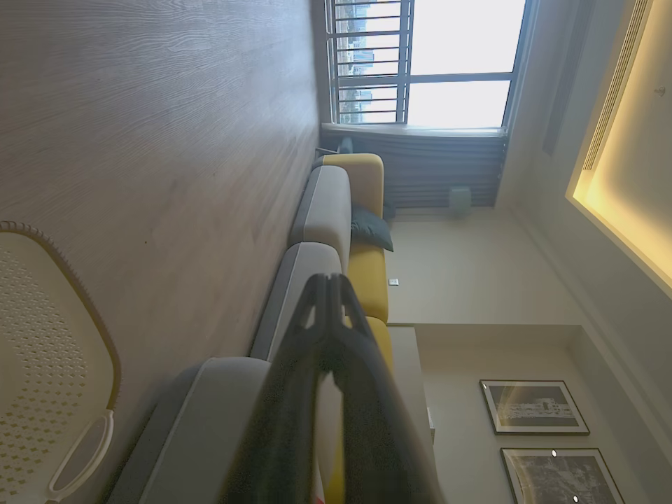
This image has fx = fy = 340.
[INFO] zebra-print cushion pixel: Not found
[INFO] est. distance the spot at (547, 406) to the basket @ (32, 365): 3.20 m
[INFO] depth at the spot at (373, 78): 3.63 m
